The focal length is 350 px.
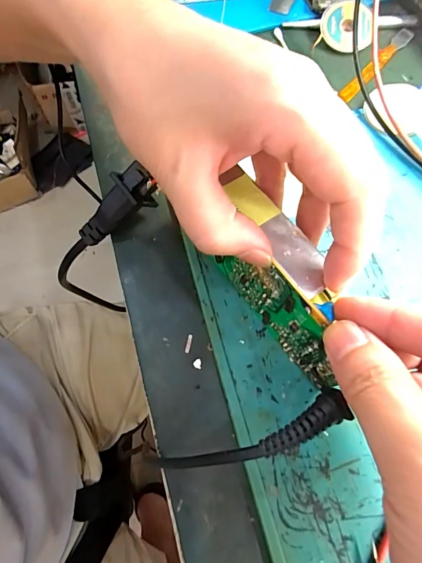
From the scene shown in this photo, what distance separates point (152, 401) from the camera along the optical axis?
0.628 feet

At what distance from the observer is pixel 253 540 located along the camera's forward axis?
0.172 m

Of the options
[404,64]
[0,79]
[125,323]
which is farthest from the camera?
[0,79]

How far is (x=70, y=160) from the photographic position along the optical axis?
1.131m

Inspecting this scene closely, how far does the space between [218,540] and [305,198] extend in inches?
6.53

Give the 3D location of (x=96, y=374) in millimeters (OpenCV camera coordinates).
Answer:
(-144, 114, 443)

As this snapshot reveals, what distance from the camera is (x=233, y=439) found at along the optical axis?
18.6 cm

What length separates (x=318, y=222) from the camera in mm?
170

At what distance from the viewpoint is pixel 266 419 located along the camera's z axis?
0.619ft

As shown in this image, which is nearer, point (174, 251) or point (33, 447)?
point (174, 251)

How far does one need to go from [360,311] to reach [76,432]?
388 millimetres

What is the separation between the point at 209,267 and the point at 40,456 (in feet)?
0.784

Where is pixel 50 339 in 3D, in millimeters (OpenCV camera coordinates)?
(-201, 71, 438)

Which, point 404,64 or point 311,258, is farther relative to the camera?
point 404,64

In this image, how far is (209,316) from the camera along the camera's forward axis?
8.13 inches

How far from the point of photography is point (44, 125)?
1.208 m

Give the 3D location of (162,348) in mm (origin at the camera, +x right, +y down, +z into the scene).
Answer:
(-28, 37, 202)

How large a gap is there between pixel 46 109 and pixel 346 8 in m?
1.090

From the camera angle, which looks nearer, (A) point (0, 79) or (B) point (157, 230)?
(B) point (157, 230)

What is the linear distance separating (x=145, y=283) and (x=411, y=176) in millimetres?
195

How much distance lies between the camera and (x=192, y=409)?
190 mm

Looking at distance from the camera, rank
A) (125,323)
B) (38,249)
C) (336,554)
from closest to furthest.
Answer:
(336,554)
(125,323)
(38,249)

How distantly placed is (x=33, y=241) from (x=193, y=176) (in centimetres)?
108.6
